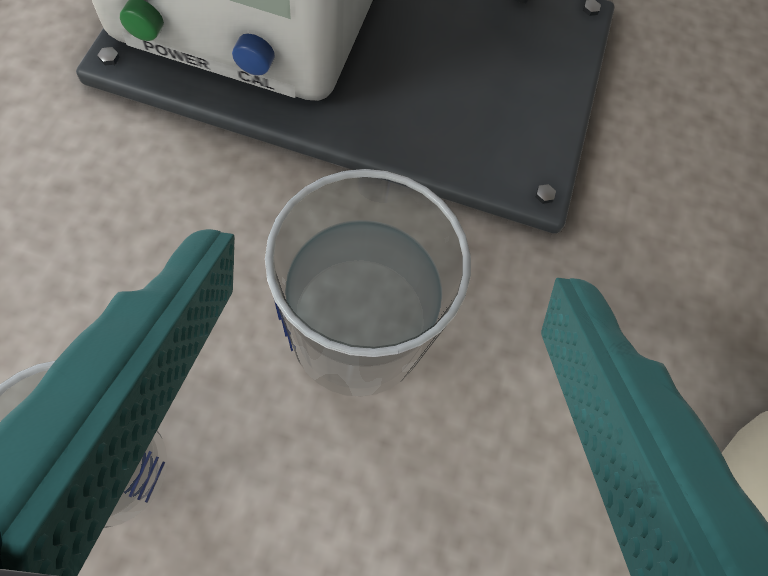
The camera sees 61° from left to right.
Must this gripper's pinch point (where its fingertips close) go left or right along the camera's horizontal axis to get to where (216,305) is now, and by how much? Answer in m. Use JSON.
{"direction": "left", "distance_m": 0.041}

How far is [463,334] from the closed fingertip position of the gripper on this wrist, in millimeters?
144

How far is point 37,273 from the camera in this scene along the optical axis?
0.982 ft

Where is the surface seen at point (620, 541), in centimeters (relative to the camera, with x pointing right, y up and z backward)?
(3.9, -4.1, -10.7)

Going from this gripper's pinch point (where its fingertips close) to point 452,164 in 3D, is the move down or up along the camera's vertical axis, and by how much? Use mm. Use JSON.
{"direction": "up", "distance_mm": 61}

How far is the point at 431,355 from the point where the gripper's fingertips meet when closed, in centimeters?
13.7

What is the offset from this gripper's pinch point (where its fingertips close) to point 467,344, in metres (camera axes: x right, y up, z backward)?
(0.037, -0.027, -0.136)

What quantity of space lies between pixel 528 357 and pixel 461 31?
7.31 inches

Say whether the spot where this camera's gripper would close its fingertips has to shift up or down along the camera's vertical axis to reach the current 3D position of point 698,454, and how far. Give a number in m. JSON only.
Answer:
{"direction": "down", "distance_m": 0.028}

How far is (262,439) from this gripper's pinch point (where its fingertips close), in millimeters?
140

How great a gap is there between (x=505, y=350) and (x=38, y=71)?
27.9cm

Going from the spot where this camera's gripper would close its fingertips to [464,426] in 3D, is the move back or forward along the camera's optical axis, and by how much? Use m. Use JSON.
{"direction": "forward", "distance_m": 0.121}

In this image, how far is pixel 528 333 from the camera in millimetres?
309

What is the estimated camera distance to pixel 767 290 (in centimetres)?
32.9

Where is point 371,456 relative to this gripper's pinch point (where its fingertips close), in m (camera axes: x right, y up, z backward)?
(-0.007, -0.073, -0.112)

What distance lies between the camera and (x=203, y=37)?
1.008 feet

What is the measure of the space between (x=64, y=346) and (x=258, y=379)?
0.283ft

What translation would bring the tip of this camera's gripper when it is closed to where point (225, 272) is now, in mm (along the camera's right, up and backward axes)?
(-40, 3, 10)

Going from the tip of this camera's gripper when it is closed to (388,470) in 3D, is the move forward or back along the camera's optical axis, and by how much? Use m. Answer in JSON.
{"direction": "forward", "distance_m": 0.111}

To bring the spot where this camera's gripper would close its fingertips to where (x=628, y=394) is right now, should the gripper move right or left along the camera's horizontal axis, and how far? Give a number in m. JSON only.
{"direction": "right", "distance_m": 0.043}
